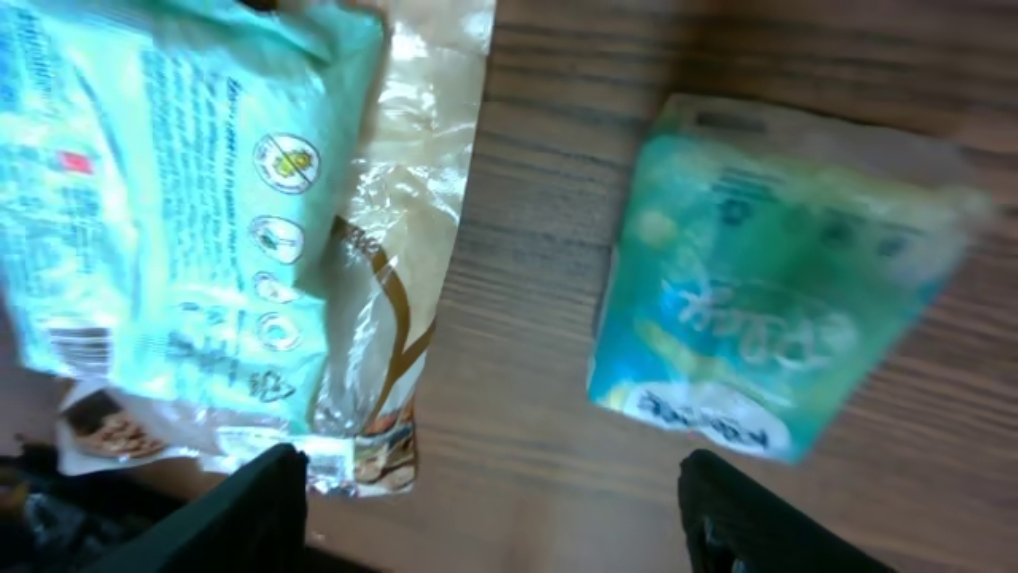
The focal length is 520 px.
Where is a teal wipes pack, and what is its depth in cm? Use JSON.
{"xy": [182, 102], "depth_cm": 9.7}
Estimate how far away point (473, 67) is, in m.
0.111
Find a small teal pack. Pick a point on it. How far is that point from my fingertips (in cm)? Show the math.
Where the fingertips would meet: at (503, 473), depth ≈ 9.5 cm
Small teal pack: at (804, 214), depth ≈ 8.4 cm
Forward = object depth - fingertip depth = 8.4 - 9.5 = -1.1 cm
Right of the fingertips ≈ 4.9 cm
Down from the fingertips ≈ -4.6 cm
Total distance = sqrt(forward^2 + right^2 + down^2) = sqrt((-1.1)^2 + 4.9^2 + (-4.6)^2) = 6.8 cm
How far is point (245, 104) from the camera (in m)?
0.097
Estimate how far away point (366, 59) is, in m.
0.103
